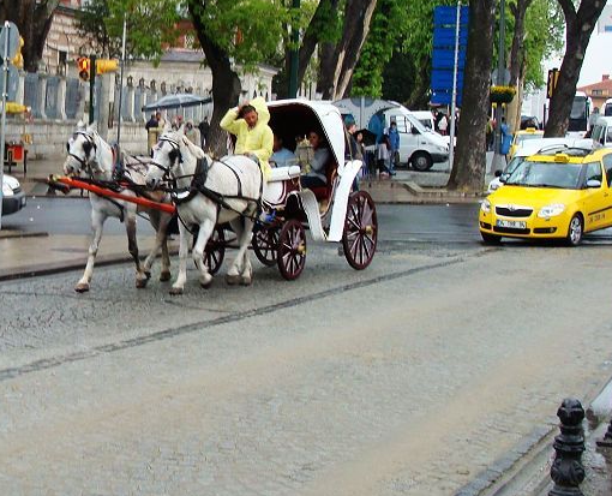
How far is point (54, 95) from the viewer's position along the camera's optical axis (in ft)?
163

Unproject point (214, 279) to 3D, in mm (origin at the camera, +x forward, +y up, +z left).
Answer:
(17605, -380, 1116)

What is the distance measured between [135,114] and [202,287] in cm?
4444

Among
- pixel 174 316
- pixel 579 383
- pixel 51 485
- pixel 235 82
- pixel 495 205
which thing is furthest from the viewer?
pixel 235 82

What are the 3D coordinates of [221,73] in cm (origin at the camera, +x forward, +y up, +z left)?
(3614, 435, 211)

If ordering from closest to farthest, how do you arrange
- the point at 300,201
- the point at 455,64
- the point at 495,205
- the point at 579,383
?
the point at 579,383 < the point at 300,201 < the point at 495,205 < the point at 455,64

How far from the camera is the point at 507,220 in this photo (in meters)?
24.6

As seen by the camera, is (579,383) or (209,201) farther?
(209,201)

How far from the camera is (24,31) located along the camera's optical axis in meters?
40.7

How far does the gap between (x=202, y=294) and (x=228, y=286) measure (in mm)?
976

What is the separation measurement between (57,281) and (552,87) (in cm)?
3102

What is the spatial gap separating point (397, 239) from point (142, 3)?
53.2ft

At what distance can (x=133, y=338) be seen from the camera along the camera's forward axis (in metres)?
12.7

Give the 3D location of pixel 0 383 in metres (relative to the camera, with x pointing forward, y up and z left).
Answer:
(10.26, -0.96, 2.17)

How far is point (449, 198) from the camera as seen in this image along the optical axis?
36305 millimetres

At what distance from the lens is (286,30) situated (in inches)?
1511

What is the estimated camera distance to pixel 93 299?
15431 mm

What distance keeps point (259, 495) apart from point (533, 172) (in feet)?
63.8

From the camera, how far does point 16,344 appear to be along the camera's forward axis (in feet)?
39.8

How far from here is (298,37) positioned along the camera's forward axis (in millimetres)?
37398

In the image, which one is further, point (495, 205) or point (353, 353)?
point (495, 205)

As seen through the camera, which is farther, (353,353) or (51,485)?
(353,353)

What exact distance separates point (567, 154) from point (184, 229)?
12.3 m
